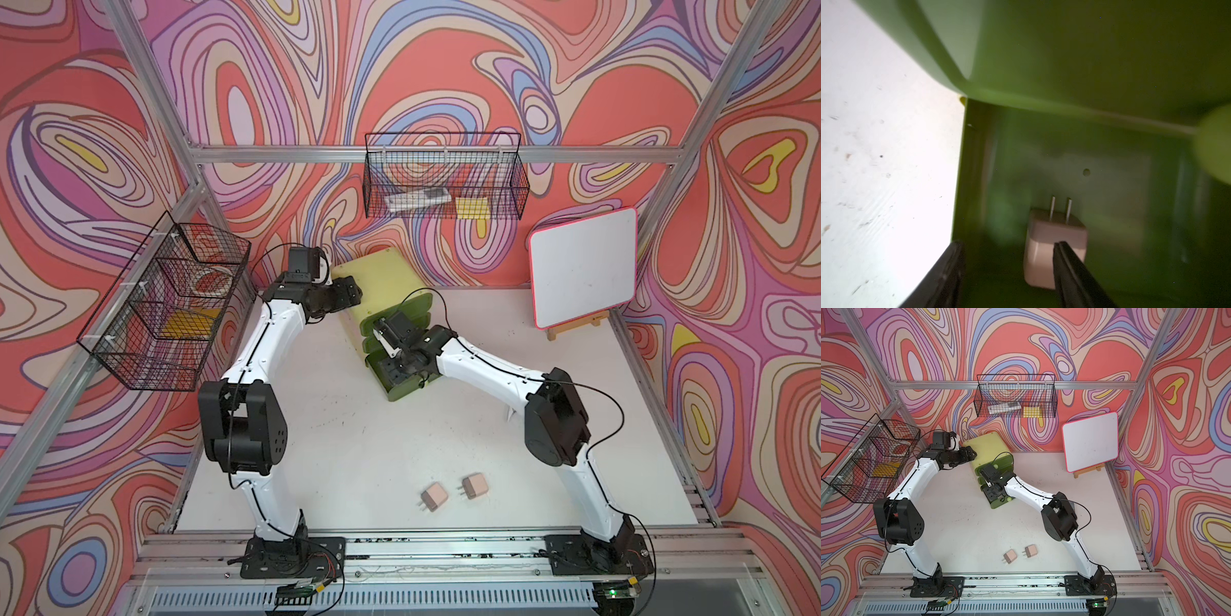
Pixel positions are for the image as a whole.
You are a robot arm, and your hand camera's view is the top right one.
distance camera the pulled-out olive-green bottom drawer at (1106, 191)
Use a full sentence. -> The photo places the pulled-out olive-green bottom drawer at (1106, 191) at a depth of 0.157 m.
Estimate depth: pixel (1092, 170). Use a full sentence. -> Pixel (1092, 170) has a depth from the camera of 0.156 m.
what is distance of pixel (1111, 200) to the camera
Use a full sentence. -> Looking through the camera, pixel (1111, 200) is about 0.157 m away.
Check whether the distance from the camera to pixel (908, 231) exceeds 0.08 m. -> yes
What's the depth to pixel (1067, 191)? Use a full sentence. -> From the lens, pixel (1067, 191) is about 0.153 m away.
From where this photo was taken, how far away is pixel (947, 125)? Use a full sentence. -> Pixel (947, 125) appears at a camera distance of 0.148 m.
